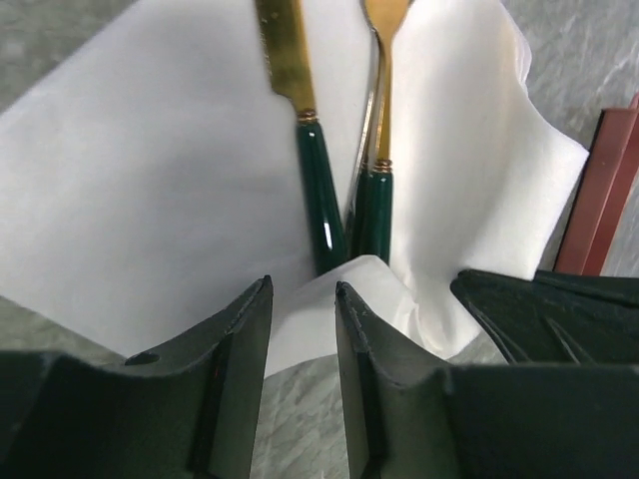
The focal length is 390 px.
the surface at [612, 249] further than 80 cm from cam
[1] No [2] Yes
[1] No

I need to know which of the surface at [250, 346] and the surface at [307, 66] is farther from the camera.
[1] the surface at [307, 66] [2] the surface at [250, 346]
[1] the surface at [307, 66]

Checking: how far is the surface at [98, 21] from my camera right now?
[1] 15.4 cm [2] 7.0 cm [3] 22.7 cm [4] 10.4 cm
[4] 10.4 cm

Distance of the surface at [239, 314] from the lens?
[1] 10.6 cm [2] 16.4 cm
[1] 10.6 cm

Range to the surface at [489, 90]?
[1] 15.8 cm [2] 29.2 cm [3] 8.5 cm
[1] 15.8 cm

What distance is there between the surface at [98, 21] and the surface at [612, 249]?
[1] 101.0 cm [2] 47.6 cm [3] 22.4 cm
[2] 47.6 cm

